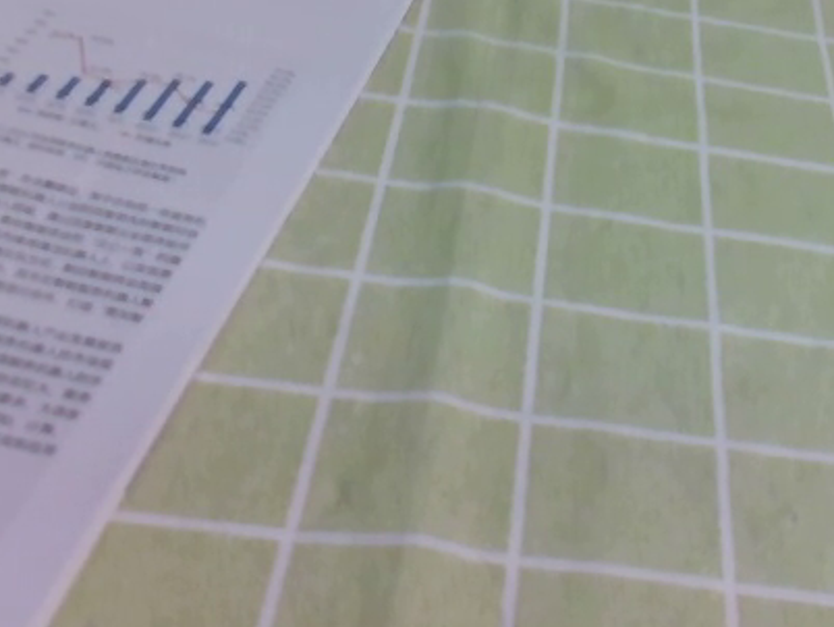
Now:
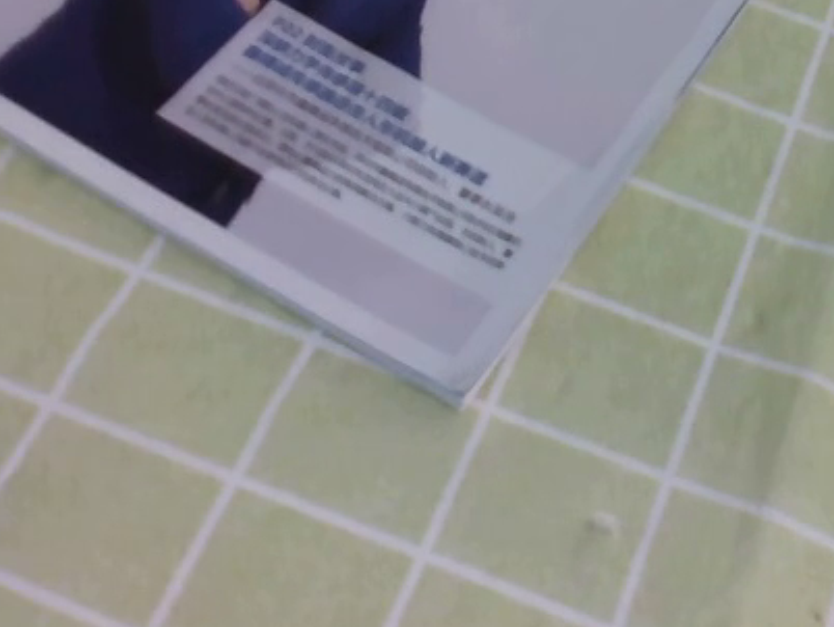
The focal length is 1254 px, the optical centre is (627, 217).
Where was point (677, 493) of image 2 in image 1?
out of view
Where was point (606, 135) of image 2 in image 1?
[123, 327]
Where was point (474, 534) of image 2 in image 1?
out of view
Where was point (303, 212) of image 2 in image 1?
out of view
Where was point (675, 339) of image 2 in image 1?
[236, 538]
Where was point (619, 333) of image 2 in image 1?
[158, 547]
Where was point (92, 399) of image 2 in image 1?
out of view
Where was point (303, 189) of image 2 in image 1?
out of view
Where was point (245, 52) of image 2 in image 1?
out of view
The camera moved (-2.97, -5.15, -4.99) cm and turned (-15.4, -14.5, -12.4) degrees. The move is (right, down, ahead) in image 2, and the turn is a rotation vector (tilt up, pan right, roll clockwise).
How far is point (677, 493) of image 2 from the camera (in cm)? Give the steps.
In image 1: out of view, so can't triangulate
Estimated depth ~ 31.5 cm
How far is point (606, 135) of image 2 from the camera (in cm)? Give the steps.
In image 1: (123, 327)
Lens distortion: small
With the camera's turn undone = (123, 327) rotated by (15.4, 14.5, 12.4) degrees = (481, -82)
Parallax in y = -82 - 135 = -217 px
Pixels from centre = -82 - 217 = -299 px
Depth = (focal length * move down - pixels from centre * move ahead) / parallax = (1254 * (-5.15) - (-299) * (-4.99)) / (-217) = (-6458.1 - 1492.01) / (-217) = -7950.11 / (-217) = 36.6 cm
